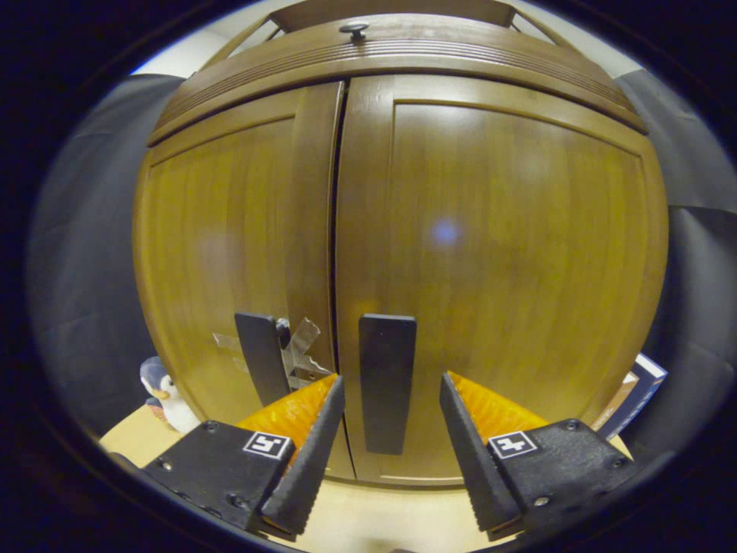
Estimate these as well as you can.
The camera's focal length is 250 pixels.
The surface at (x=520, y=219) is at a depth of 12.8 cm.
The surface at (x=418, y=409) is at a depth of 17.7 cm.
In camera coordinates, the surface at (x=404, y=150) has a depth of 13.4 cm.
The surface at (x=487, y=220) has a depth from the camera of 13.3 cm.
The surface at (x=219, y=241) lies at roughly 17.6 cm from the camera.
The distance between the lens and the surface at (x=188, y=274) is 19.0 cm.
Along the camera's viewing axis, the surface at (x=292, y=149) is 14.9 cm out.
